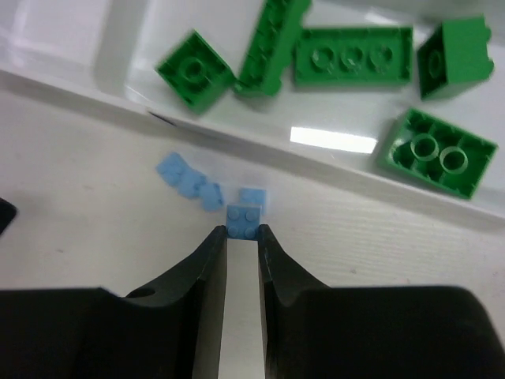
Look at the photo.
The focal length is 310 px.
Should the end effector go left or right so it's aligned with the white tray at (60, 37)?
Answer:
left
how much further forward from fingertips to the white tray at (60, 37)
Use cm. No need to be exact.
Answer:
13
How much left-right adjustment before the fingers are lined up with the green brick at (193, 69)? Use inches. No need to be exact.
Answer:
left 1
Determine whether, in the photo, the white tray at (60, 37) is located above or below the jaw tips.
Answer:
above
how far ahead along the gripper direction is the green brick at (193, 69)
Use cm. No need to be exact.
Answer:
9
